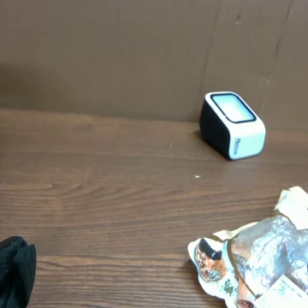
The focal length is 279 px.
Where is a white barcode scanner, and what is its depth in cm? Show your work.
Location: (233, 125)
Opposite edges: (204, 99), (255, 154)
Apparent span = √((255 - 204)² + (154 - 99)²) = 75 px
Actual span ≈ 14.3 cm
Depth = focal length × actual span / apparent span = 279 × 14.3 / 75 = 53.2 cm
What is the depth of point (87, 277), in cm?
27.2
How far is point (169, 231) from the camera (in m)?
0.340
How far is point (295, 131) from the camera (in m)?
0.680
